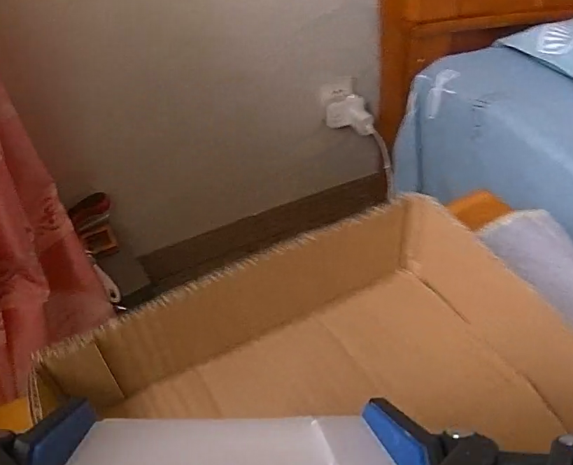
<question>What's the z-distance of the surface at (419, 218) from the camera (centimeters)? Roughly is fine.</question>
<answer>roughly 32 cm</answer>
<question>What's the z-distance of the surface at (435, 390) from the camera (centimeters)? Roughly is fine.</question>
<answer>roughly 28 cm</answer>
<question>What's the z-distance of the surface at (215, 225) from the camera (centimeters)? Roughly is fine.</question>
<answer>roughly 115 cm</answer>
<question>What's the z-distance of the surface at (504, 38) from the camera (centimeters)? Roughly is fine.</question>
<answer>roughly 95 cm</answer>
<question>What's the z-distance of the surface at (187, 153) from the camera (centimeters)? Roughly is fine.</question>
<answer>roughly 102 cm</answer>
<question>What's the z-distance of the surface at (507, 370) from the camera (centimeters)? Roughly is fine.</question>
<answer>roughly 28 cm</answer>
